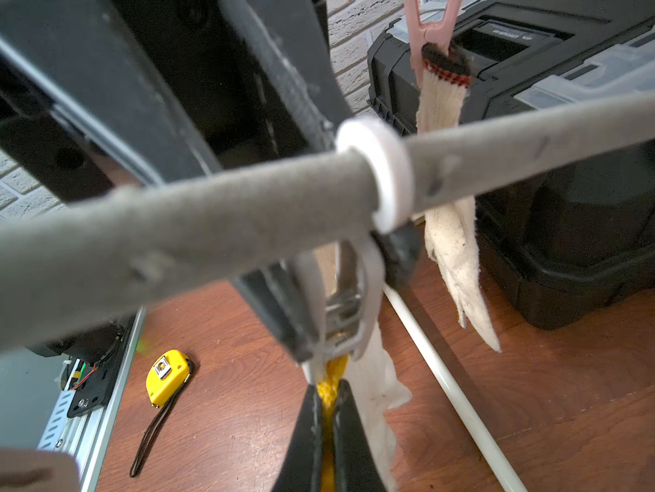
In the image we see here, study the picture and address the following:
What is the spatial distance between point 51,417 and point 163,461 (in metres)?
0.269

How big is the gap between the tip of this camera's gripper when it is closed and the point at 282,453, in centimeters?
25.1

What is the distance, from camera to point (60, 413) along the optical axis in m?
0.450

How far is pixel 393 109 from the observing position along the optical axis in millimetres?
383

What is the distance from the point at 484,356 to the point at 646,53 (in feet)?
0.800

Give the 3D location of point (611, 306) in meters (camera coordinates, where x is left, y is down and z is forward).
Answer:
(-0.264, 0.052, 0.253)

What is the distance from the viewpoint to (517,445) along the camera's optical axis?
0.225m

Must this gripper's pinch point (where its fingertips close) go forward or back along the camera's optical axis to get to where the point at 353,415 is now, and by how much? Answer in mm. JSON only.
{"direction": "back", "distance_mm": 20}

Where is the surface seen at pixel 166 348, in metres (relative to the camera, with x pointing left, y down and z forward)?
(0.258, 0.153, 0.449)

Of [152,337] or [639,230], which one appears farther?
[152,337]

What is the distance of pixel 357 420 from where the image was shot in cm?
7.5

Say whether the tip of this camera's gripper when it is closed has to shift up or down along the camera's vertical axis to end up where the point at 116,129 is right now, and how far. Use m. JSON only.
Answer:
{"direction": "up", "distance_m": 0.069}

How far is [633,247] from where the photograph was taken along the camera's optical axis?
0.578 feet

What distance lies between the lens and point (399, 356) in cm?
30.0

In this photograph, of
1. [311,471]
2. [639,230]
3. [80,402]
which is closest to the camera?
[311,471]

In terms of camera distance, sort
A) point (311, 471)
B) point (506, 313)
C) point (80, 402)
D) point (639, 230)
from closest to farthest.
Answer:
point (311, 471) → point (639, 230) → point (506, 313) → point (80, 402)

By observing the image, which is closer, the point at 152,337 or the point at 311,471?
the point at 311,471

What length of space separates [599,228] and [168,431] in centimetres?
47.8

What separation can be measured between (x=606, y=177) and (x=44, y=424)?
74.3 cm

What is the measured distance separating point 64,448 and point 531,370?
611mm

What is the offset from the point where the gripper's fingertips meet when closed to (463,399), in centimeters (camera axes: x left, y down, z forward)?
(-12.1, 8.0, 15.4)

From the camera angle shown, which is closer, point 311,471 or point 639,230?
point 311,471

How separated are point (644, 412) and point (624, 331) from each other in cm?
6.0

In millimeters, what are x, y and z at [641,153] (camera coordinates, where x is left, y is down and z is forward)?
(-169, -46, 145)

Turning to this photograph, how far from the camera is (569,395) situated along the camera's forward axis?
9.05 inches

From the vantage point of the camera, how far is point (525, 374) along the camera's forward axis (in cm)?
24.9

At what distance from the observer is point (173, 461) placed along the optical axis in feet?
1.097
